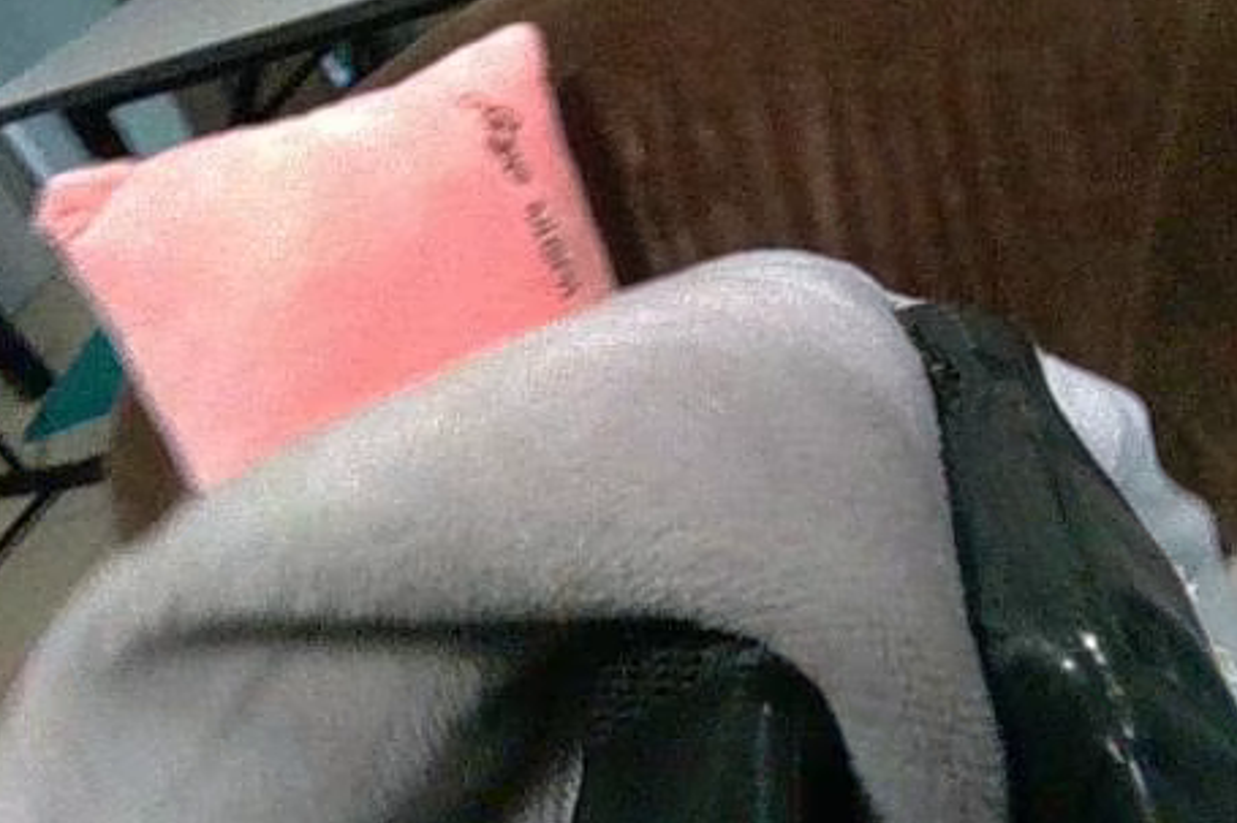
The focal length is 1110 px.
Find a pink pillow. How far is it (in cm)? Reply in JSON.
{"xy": [284, 272], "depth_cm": 55.5}
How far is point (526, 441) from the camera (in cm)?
6.1
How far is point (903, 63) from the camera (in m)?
0.645
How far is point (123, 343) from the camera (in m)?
0.559
